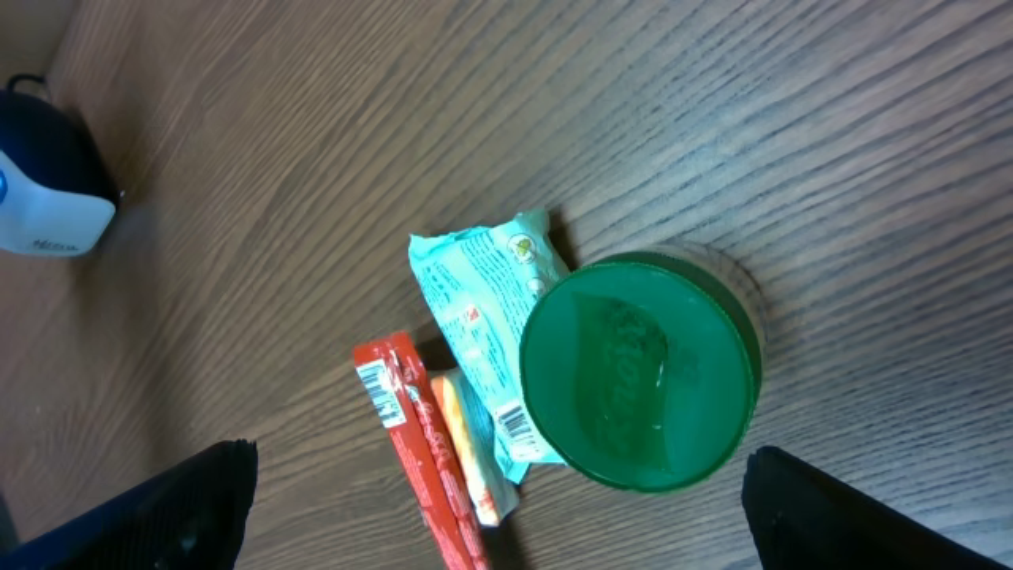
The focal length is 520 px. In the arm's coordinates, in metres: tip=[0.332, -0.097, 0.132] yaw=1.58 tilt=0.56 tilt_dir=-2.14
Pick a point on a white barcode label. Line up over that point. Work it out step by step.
White barcode label: pixel (374, 372)
Going straight down, the gripper lands at: (595, 383)
Error right in the picture ≈ -0.124 m
Error up in the picture ≈ -0.029 m, after correcting for the viewing angle (in raw pixels, the point is above the landing spot)
Picture right, in the arm's axes = (cos(yaw), sin(yaw)) = (cos(1.58), sin(1.58)) = (-0.009, 1.000)
Picture up, in the arm's axes = (-sin(yaw), cos(yaw)) = (-1.000, -0.009)
Move = error right · picture right + error up · picture up = -0.124 · (-0.009, 1.000) + (-0.029) · (-1.000, -0.009) = (0.030, -0.124) m
Target = tip + move = (0.332, -0.097) + (0.030, -0.124) = (0.362, -0.221) m
Length of the move = √(0.030² + (-0.124)²) = 0.128 m
Lined up to begin with (within 0.02 m)? 0.128 ≥ 0.02, so no
